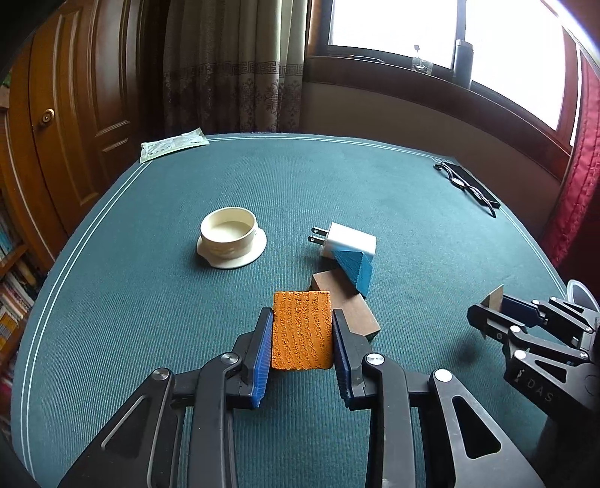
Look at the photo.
Could you check if the spot at pixel (334, 195) is closer to the camera than 6 inches? Format: JSON
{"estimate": false}
For this image, determine the depth of the spot at pixel (119, 365). Report lengths in inches. Format: JSON
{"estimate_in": 4.5}
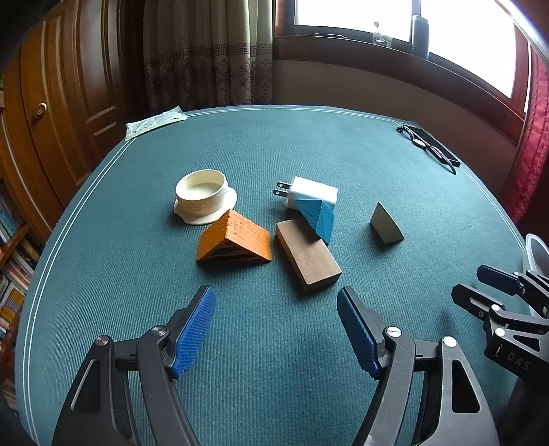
Could you check if the spot at pixel (189, 75) is closer to the camera than 10 inches? Format: JSON
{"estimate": false}
For this image, determine the depth of the spot at pixel (250, 86). Report lengths in inches. Format: JSON
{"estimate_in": 26.8}
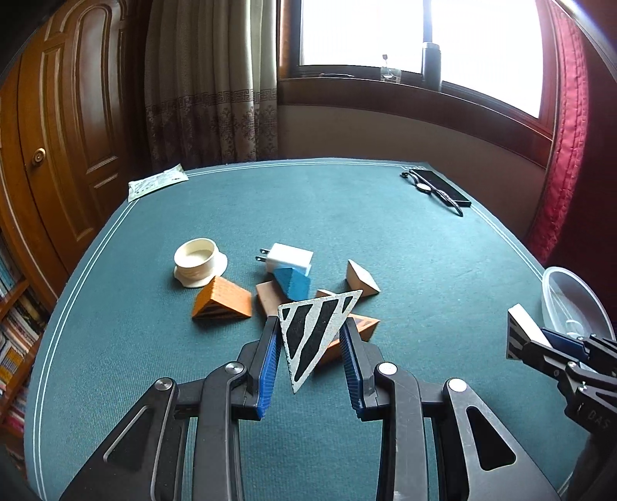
Could you check if the spot at pixel (242, 200) is closer to the camera than 20 inches? Format: JSON
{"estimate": true}
For this image, determine the depth of the spot at pixel (184, 162). Report lengths in inches. Format: JSON
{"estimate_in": 33.6}
